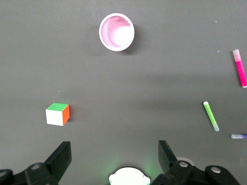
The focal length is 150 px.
Width across the little colored cube at pixel <57, 114>, please.
Answer: around 84 mm
